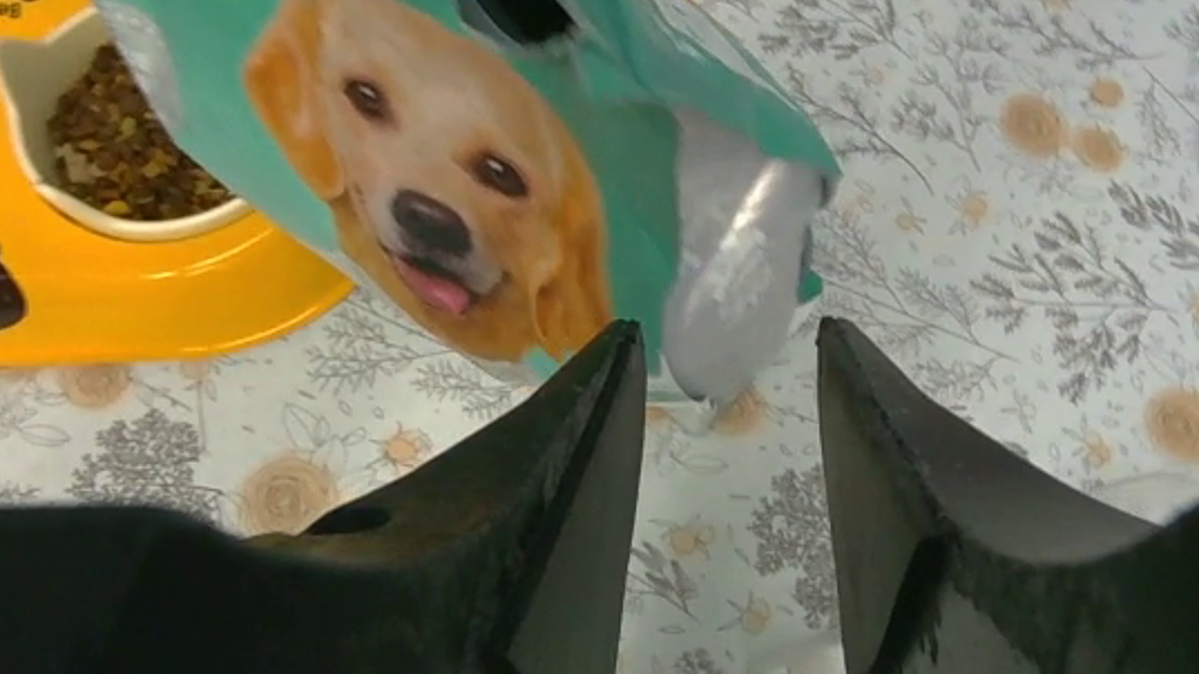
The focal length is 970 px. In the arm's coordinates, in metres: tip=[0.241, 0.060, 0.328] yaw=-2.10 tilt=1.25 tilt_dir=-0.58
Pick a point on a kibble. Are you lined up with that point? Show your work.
Kibble: at (130, 175)
Spot straight below the gripper: (643, 514)
Error right in the picture ~ -0.236 m
Error up in the picture ~ 0.141 m
Picture right, in the arm's axes = (cos(yaw), sin(yaw)) = (cos(-2.10), sin(-2.10)) = (-0.505, -0.863)
Picture up, in the arm's axes = (-sin(yaw), cos(yaw)) = (0.863, -0.505)
Move = error right * picture right + error up * picture up = -0.236 * (-0.505, -0.863) + 0.141 * (0.863, -0.505) = (0.241, 0.132) m
Goal = tip + move = (0.241, 0.060) + (0.241, 0.132) = (0.482, 0.192) m
Distance to move = sqrt(0.241**2 + 0.132**2) = 0.275 m
Lined up (within 0.02 m)? 0.275 >= 0.02, so no
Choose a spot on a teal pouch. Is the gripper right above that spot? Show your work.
Teal pouch: at (427, 63)
Spot straight below the gripper: (643, 514)
Error right in the picture ~ -0.057 m
Error up in the picture ~ 0.066 m
Picture right, in the arm's axes = (cos(yaw), sin(yaw)) = (cos(-2.10), sin(-2.10)) = (-0.505, -0.863)
Picture up, in the arm's axes = (-sin(yaw), cos(yaw)) = (0.863, -0.505)
Move = error right * picture right + error up * picture up = -0.057 * (-0.505, -0.863) + 0.066 * (0.863, -0.505) = (0.086, 0.016) m
Goal = tip + move = (0.241, 0.060) + (0.086, 0.016) = (0.327, 0.076) m
Distance to move = sqrt(0.086**2 + 0.016**2) = 0.087 m
Lined up (within 0.02 m)? 0.087 >= 0.02, so no
